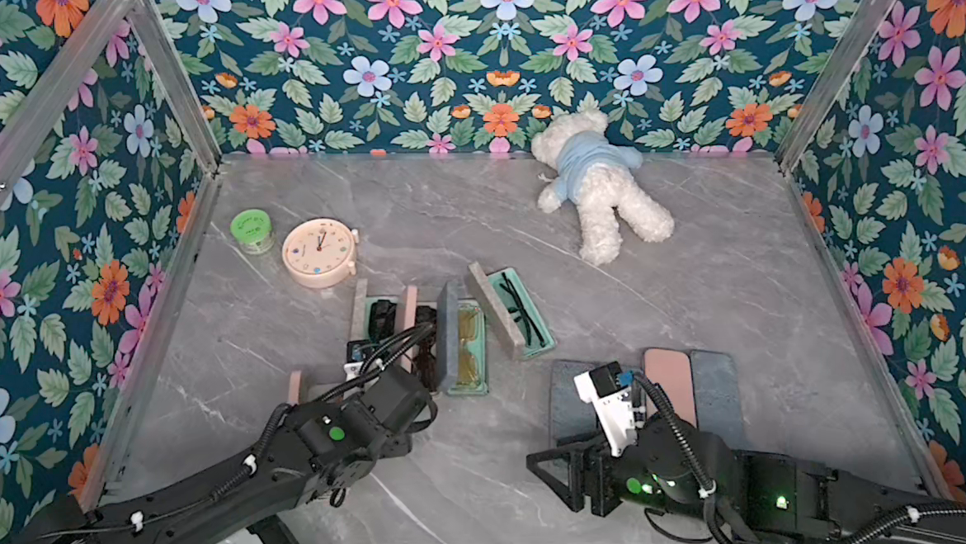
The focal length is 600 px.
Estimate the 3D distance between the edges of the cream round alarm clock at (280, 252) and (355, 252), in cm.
13.1
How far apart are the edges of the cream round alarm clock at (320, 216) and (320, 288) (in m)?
0.132
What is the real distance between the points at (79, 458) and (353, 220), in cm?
54.9
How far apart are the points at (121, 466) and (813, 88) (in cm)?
132.0
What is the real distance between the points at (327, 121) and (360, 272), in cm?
33.5
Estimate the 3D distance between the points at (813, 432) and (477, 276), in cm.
53.9
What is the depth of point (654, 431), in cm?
56.3
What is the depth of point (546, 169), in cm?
118.7
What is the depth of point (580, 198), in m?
1.077
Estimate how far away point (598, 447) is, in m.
0.638
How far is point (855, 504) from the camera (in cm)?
52.1
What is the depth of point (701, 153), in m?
1.271
